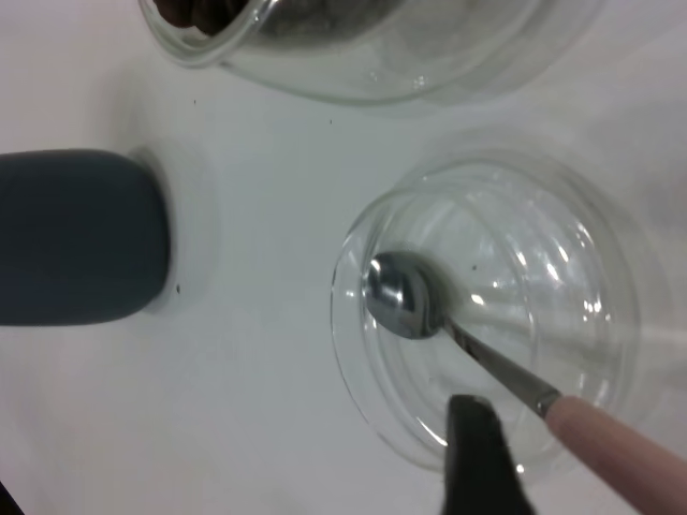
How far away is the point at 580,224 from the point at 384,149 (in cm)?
7.5

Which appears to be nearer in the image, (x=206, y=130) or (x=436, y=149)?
(x=436, y=149)

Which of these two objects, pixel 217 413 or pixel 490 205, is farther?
pixel 217 413

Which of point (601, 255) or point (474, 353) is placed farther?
point (474, 353)

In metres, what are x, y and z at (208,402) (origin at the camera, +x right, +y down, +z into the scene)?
(-0.065, 0.071, 0.332)

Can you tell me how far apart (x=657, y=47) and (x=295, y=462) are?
20.4 centimetres

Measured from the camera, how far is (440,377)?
204 mm

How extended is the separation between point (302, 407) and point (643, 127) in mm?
170

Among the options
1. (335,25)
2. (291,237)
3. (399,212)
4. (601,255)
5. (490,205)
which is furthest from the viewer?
(291,237)

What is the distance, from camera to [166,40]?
0.16 meters

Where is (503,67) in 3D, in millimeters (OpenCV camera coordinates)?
(45, -53, 177)

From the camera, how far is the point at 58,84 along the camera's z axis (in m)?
0.47

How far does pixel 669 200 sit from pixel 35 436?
617 millimetres

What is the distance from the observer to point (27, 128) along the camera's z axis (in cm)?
54.8

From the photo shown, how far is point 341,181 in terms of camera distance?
23.5cm

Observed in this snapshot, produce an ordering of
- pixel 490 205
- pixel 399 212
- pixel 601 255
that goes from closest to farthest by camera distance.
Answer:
pixel 601 255 → pixel 490 205 → pixel 399 212

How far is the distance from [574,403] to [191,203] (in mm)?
237

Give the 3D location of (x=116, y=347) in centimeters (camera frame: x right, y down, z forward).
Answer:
(-14.4, 5.5, 42.8)

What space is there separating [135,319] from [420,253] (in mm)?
245

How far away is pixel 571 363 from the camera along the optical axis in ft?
0.55

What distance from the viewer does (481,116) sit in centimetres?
18.4

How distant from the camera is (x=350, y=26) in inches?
5.26

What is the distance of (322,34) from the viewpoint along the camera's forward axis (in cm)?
13.3
